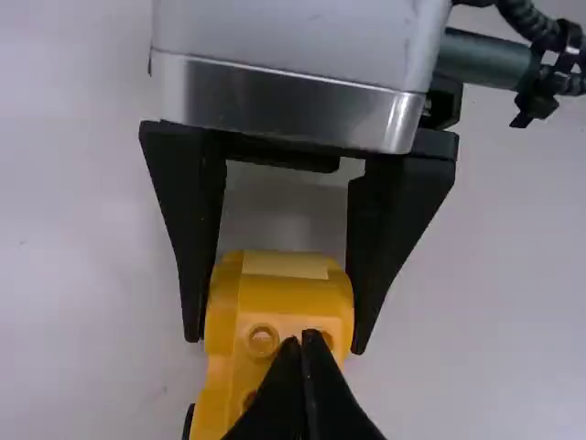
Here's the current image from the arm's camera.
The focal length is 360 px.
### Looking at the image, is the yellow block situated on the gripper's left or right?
left

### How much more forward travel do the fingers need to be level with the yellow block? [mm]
23mm

